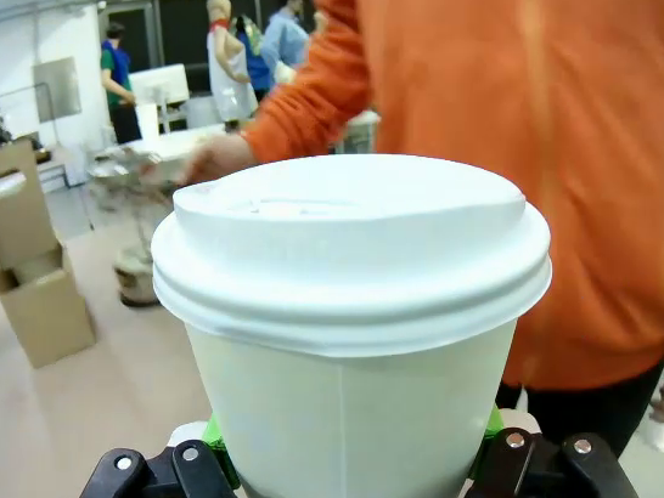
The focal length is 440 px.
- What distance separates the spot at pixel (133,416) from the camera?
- The spot at pixel (133,416) sits about 13.1 in away.
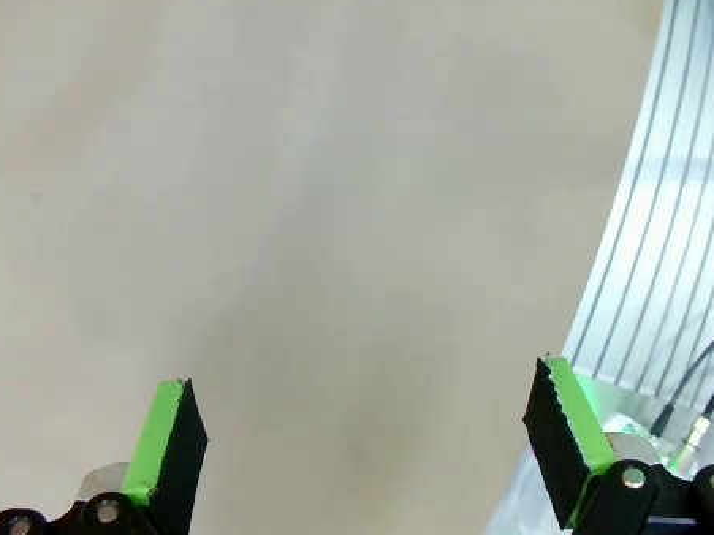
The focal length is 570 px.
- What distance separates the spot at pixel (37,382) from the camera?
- The spot at pixel (37,382) sits about 12.4 in away.
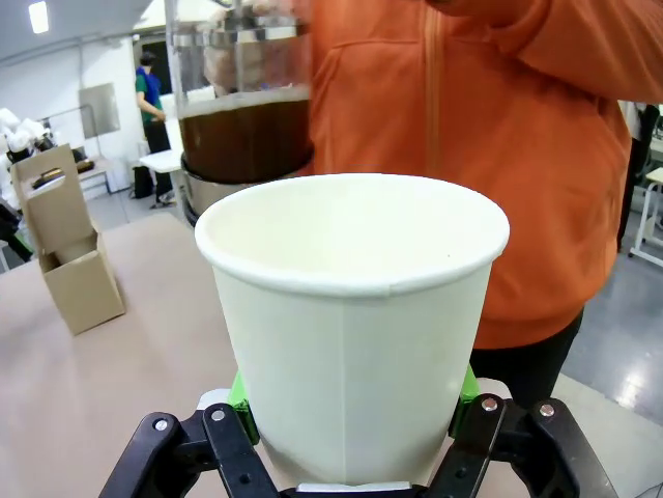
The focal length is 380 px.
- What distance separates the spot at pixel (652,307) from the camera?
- The spot at pixel (652,307) sits about 63.8 in away.
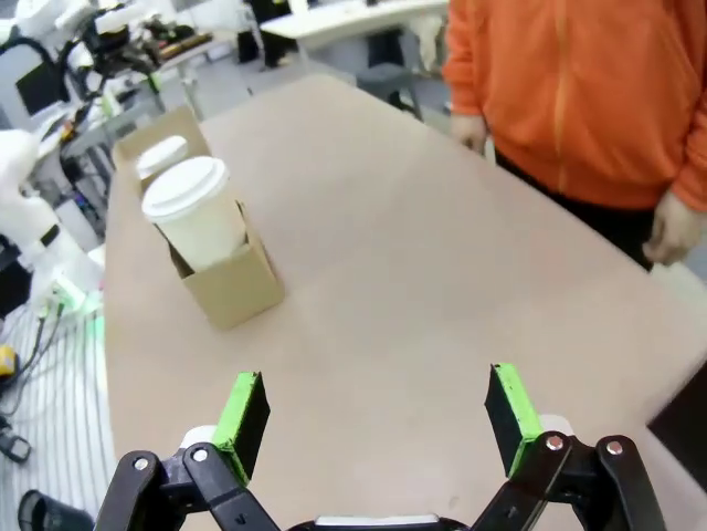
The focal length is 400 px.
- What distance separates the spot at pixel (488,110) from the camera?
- The spot at pixel (488,110) sits about 20.4 in away.
